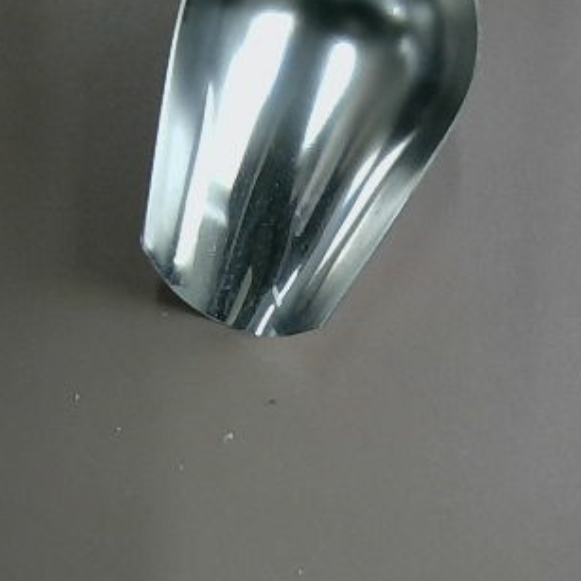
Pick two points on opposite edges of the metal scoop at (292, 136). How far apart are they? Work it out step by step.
Real size: about 9.0 cm
Edges: (161, 116), (432, 158)
Size in the image = sqrt((432 - 161)^2 + (158 - 116)^2) = 274 px
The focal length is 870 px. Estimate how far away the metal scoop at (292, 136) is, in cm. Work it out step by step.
Distance = focal length * real size / size in the image = 870 * 9.0 / 274 = 28.6 cm
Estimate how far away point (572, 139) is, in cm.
32.7
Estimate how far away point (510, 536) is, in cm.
33.0
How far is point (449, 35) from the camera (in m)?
0.284
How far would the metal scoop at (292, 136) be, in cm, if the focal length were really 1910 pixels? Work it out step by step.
Distance = focal length * real size / size in the image = 1910 * 9.0 / 274 = 62.7 cm
